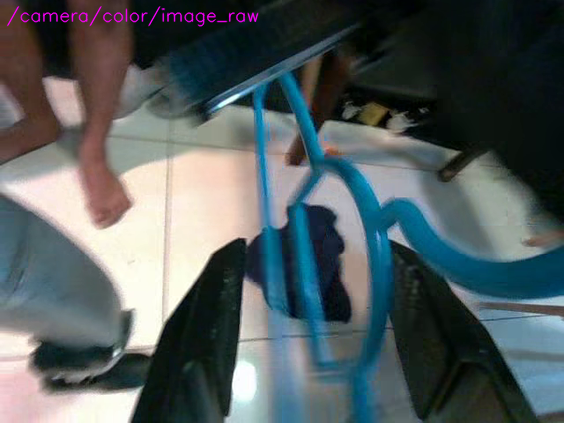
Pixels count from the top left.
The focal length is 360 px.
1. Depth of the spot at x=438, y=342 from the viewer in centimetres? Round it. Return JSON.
{"result_cm": 7}
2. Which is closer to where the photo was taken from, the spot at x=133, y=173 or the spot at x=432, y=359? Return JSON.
{"result": "spot at x=432, y=359"}
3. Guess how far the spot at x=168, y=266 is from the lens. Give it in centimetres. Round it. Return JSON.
{"result_cm": 78}
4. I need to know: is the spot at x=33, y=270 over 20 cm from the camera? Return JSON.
{"result": true}
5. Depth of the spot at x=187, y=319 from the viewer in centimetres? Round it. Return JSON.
{"result_cm": 8}
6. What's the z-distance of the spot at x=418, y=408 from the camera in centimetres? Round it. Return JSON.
{"result_cm": 8}
